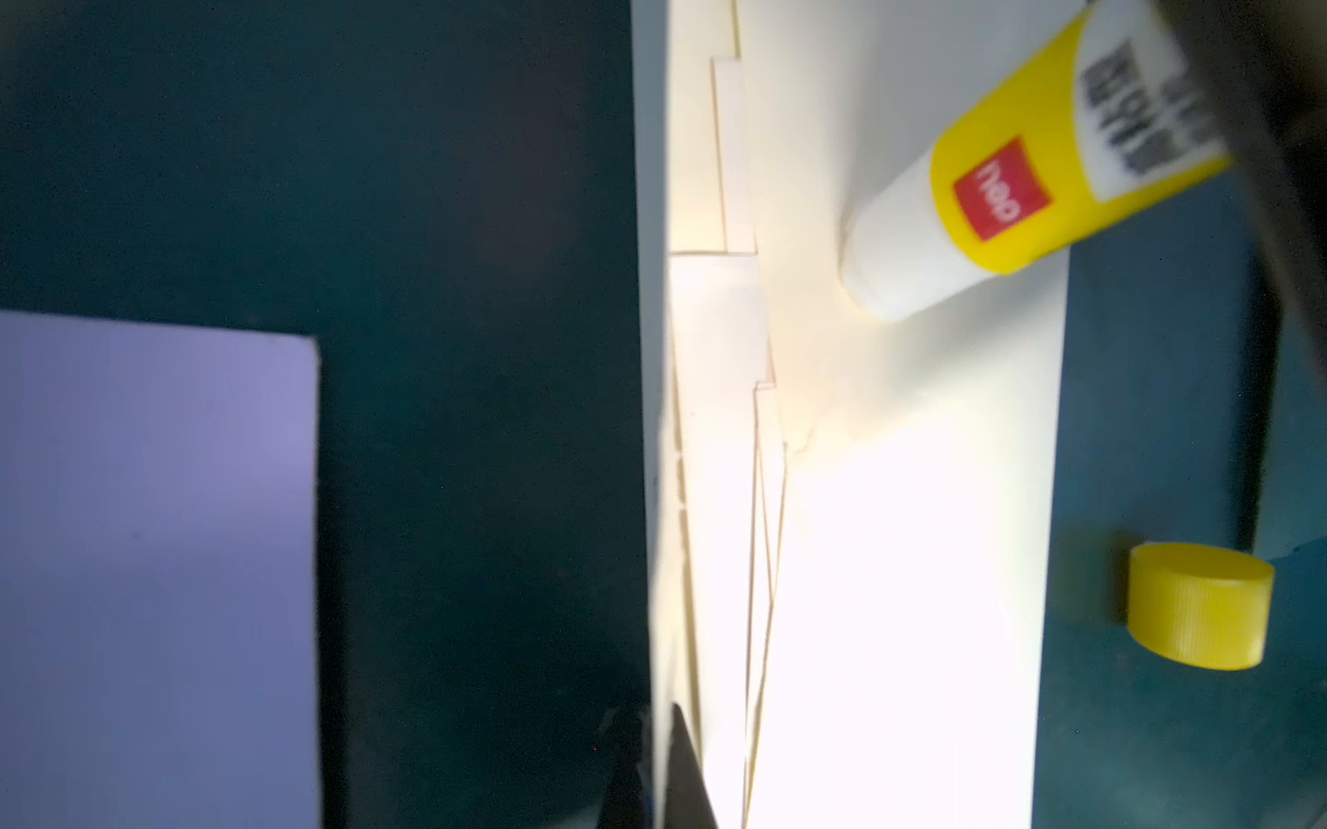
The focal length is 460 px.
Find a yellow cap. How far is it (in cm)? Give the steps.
Location: (1197, 606)
Opposite edges: (1188, 665), (1204, 545)
Apparent size = sqrt((1204 - 1188)^2 + (665 - 545)^2) = 121 px
Actual size: about 3.4 cm
Depth = focal length * actual size / apparent size = 460 * 3.4 / 121 = 12.9 cm
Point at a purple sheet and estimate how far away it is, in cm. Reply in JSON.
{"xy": [143, 575], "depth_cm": 7.0}
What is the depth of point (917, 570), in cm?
11.2
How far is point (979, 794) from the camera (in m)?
0.129
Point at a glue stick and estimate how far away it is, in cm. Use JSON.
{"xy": [1007, 181], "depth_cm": 6.9}
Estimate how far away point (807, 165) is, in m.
0.093
